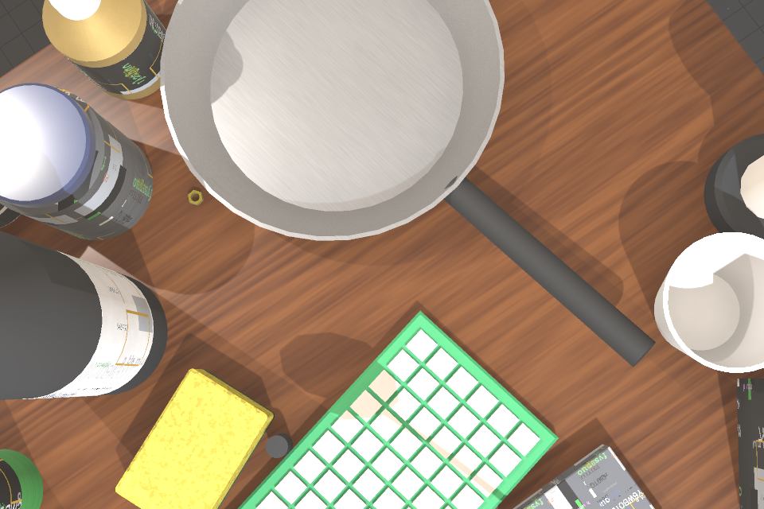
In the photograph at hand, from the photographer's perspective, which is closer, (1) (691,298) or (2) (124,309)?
(2) (124,309)

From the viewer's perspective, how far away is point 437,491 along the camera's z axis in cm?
71.7

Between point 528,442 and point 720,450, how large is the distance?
136 mm

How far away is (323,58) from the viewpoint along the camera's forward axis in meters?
0.767

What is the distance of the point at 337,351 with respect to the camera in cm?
74.5

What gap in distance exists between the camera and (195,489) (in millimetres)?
697

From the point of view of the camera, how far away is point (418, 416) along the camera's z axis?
28.36 inches

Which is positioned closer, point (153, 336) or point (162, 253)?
point (153, 336)

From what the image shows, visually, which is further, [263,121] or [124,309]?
[263,121]

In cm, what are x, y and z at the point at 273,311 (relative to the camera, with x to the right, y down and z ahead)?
(-7.8, 4.1, 75.0)

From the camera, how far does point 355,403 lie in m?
0.723

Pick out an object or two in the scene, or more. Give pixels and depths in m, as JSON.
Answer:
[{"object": "cup", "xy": [716, 302], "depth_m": 0.735}, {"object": "sponge", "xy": [196, 446], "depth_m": 0.701}]

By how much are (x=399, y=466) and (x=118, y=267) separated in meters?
0.248

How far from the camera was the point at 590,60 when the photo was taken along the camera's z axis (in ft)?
2.504

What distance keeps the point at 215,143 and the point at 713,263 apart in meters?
0.361

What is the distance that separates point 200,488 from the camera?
69.7 centimetres

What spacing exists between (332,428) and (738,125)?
364 millimetres

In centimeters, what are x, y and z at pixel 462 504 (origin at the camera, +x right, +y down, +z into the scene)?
(5.5, 17.1, 71.2)
